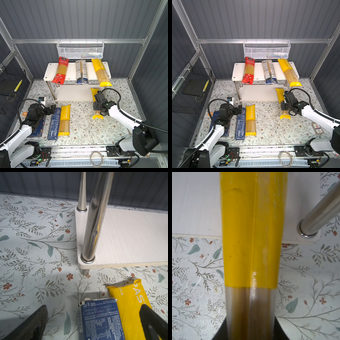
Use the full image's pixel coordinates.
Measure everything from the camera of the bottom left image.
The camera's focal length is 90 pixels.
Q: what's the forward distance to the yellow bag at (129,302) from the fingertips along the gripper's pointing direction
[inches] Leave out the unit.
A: 2.8
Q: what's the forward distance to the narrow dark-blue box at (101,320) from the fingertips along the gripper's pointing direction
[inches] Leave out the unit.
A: 1.5
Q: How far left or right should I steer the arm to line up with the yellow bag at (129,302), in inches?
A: right 3.0
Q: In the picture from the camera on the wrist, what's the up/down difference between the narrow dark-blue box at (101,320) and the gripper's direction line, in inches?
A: down 3.2
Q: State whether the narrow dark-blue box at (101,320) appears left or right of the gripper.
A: right
